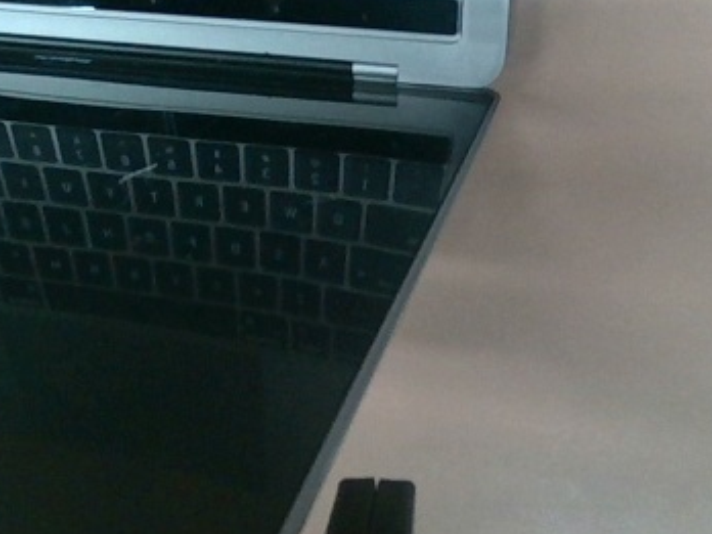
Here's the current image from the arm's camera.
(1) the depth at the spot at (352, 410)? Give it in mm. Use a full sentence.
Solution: The depth of the spot at (352, 410) is 132 millimeters.
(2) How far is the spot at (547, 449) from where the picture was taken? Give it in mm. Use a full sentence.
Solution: Seen from the camera, the spot at (547, 449) lies at a depth of 311 millimeters.
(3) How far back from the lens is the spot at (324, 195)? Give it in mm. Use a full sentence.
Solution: Looking through the camera, the spot at (324, 195) is about 199 millimeters away.
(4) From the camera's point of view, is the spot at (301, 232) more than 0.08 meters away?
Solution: yes
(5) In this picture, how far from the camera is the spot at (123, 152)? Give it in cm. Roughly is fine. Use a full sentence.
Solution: In this image, the depth of the spot at (123, 152) is roughly 23 centimeters.
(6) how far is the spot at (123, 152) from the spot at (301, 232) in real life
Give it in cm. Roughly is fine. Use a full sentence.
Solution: Taking depth into account, the spot at (301, 232) and the spot at (123, 152) are 7 centimeters apart.
